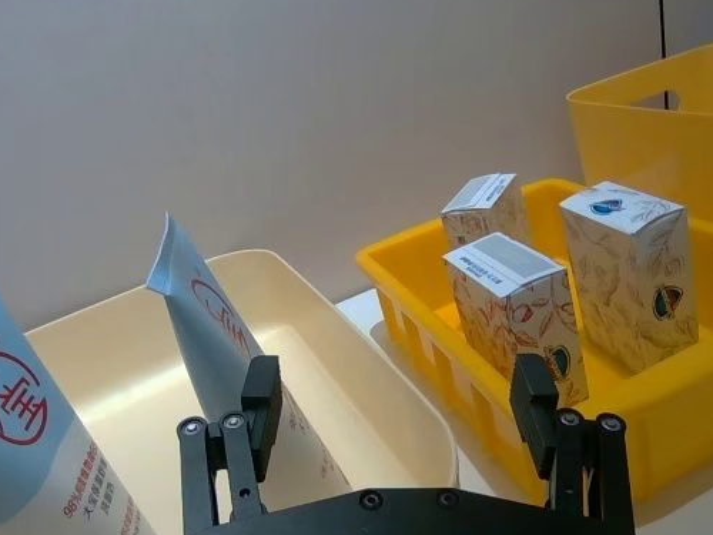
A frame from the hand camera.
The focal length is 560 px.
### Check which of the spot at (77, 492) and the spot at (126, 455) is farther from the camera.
The spot at (126, 455).

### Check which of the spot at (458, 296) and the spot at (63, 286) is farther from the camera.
The spot at (63, 286).

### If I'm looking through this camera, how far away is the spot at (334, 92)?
0.458 m.

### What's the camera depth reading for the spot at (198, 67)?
0.419 m.

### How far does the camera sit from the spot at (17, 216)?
0.413 m.

